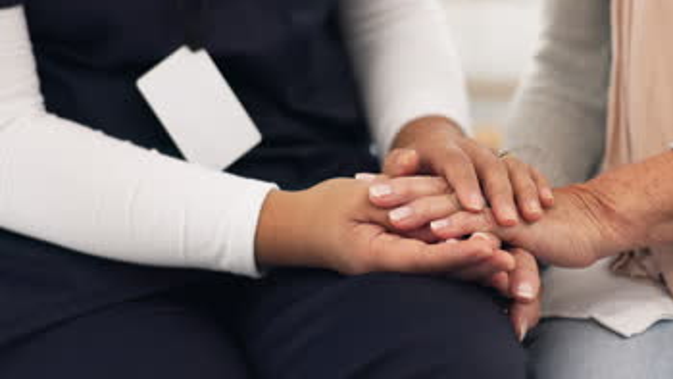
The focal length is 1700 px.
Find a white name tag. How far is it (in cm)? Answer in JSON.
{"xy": [199, 108], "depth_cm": 124.6}
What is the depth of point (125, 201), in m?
1.14
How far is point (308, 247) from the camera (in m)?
1.12
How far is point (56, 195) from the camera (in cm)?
114.4
